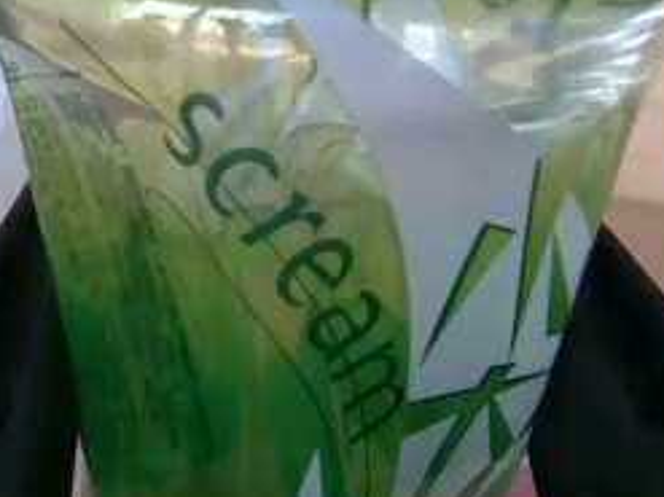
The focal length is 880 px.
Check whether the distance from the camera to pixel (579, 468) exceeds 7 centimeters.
Yes

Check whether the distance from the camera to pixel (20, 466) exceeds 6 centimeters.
Yes

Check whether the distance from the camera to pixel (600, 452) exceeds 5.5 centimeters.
Yes

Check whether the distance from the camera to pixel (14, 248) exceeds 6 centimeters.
Yes

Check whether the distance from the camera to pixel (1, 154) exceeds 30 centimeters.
No

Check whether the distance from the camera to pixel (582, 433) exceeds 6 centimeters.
Yes

